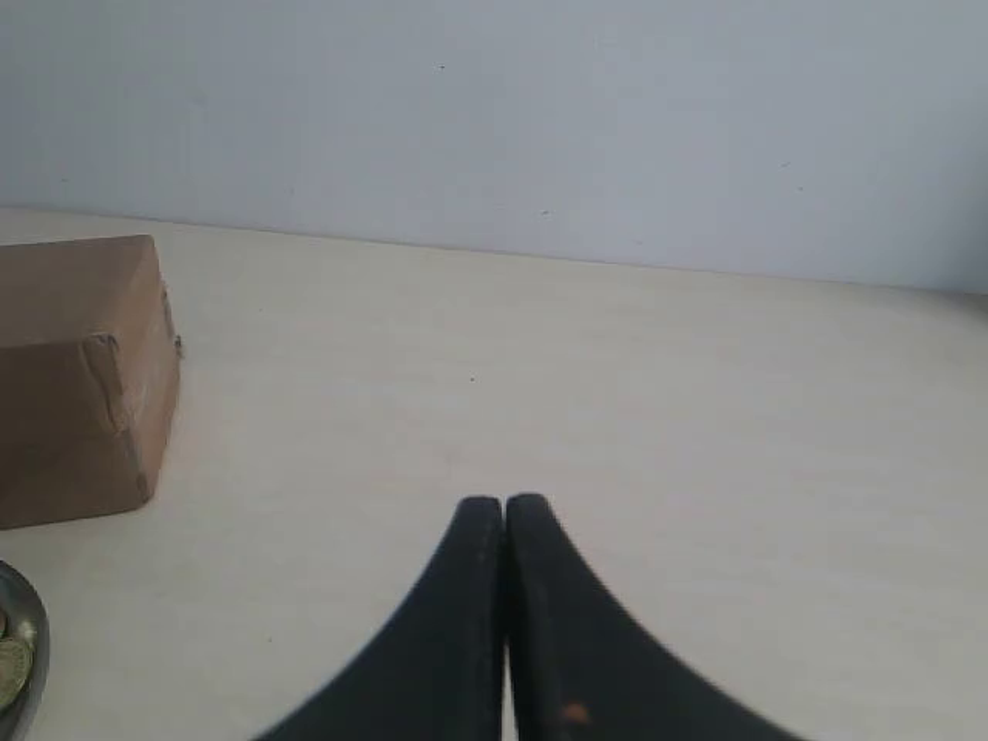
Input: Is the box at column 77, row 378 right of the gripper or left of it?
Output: The answer is left.
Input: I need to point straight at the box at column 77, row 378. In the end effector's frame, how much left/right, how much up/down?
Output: Go 7.6 inches to the left and 2.7 inches down.
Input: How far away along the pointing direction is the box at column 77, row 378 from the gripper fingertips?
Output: Approximately 9.1 inches.
